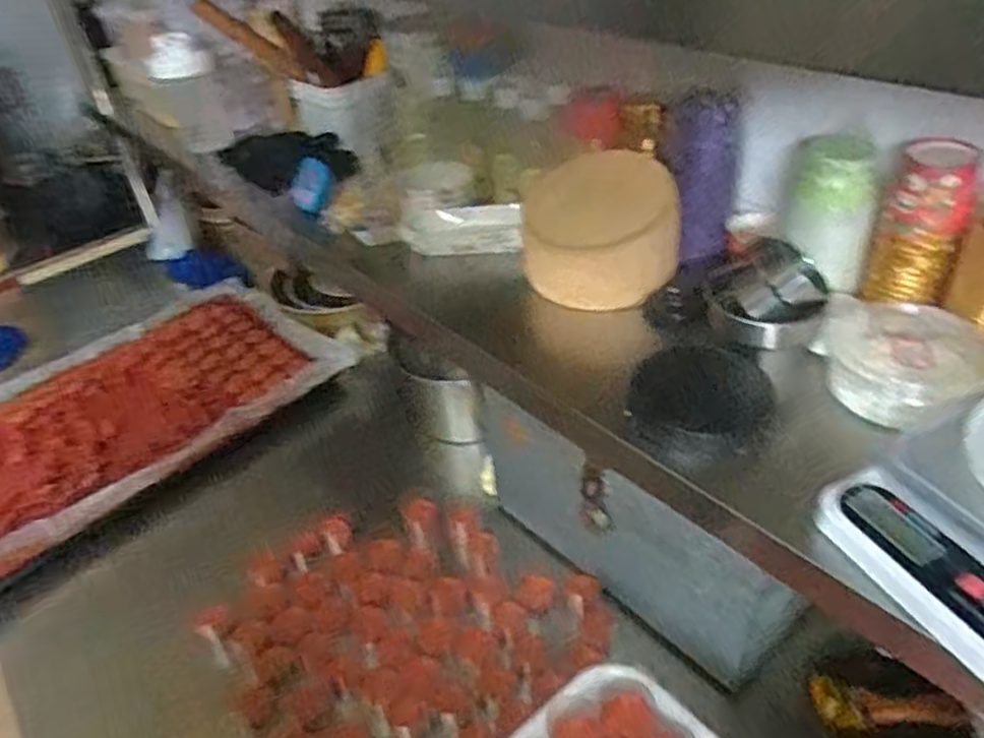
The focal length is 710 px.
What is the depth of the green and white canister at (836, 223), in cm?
61.2
